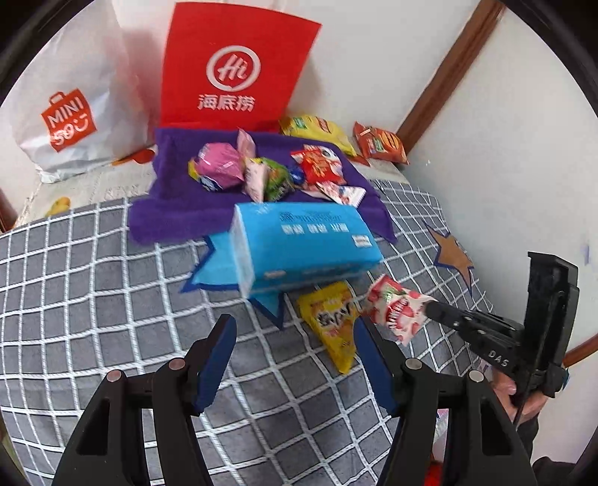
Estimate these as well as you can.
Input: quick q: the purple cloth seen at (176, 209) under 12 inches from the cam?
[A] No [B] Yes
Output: [B]
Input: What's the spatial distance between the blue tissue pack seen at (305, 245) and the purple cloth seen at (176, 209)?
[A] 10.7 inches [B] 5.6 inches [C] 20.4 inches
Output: [B]
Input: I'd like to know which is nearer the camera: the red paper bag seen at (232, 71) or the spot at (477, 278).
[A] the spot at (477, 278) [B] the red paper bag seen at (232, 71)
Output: [B]
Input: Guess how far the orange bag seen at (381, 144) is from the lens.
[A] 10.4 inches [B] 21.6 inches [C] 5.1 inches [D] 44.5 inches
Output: [B]
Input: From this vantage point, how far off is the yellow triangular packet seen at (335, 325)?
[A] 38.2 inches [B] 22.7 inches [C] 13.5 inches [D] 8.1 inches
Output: [D]
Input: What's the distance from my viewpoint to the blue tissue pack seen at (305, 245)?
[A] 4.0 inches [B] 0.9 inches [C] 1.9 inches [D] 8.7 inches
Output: [D]
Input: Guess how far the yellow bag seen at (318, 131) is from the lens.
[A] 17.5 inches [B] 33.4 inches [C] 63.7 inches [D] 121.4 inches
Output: [A]
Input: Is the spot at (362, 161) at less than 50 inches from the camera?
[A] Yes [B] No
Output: [A]
